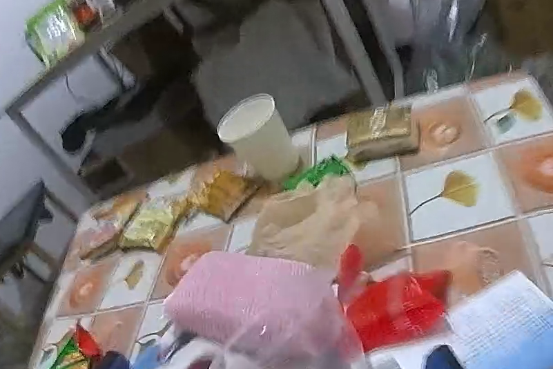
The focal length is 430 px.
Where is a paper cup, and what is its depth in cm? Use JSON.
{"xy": [253, 126], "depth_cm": 47.9}
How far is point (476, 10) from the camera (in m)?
1.058
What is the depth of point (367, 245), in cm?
37.7
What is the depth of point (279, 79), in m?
1.480
